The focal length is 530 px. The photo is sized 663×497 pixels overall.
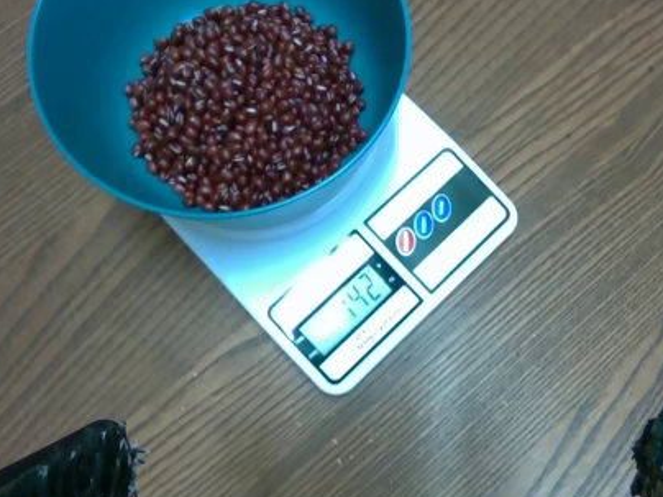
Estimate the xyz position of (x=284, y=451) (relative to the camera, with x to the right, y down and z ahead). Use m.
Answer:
(-0.025, 0.113, 0.296)

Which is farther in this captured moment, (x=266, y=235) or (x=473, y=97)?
(x=473, y=97)

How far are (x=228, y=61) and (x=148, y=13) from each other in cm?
5.2

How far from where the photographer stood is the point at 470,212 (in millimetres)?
303

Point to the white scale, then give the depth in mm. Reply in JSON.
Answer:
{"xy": [388, 287], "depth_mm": 296}

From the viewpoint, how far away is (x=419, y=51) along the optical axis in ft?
1.15

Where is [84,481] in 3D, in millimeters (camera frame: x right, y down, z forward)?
(-38, 36, 86)

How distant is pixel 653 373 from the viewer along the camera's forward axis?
28.8 centimetres

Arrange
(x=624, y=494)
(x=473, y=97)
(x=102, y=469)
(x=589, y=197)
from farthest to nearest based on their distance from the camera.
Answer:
1. (x=473, y=97)
2. (x=589, y=197)
3. (x=624, y=494)
4. (x=102, y=469)

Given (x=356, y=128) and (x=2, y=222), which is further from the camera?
(x=2, y=222)

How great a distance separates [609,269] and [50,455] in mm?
307

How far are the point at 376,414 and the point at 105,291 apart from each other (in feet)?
0.57

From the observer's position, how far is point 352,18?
0.29 meters

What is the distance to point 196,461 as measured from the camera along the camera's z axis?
0.30m

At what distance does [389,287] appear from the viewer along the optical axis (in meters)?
0.30

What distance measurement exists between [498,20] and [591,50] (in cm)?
6.5

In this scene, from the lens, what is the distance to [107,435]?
0.304 ft

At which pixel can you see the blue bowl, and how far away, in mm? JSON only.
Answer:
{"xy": [219, 81], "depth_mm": 291}

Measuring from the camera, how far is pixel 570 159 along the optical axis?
323 mm
